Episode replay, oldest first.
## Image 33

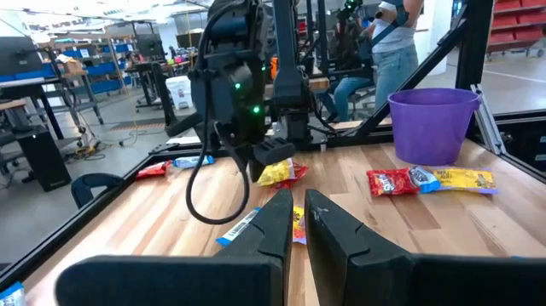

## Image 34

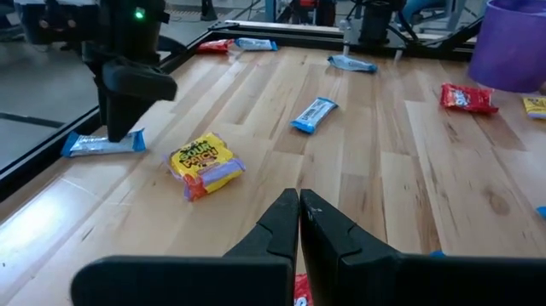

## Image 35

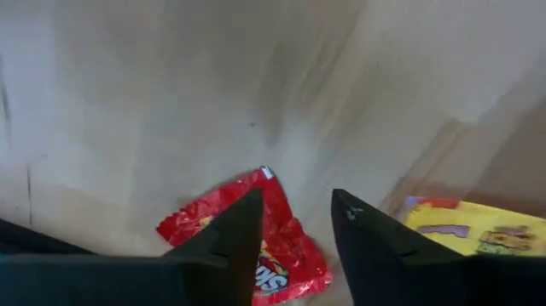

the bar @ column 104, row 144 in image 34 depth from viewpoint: 12.7 inches
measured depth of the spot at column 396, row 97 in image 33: 21.6 inches
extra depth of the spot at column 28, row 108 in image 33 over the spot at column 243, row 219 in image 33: 125.3 inches
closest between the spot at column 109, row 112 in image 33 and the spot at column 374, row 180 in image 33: the spot at column 374, row 180 in image 33
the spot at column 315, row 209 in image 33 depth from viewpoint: 3.3 inches
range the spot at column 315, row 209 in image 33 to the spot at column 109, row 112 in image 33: 248.9 inches
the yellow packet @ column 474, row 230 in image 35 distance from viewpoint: 5.1 inches
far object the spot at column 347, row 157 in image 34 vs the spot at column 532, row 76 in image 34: the spot at column 532, row 76 in image 34
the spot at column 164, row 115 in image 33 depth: 189.9 inches
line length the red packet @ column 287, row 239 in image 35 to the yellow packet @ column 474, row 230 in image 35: 3.6 inches
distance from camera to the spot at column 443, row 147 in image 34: 13.3 inches
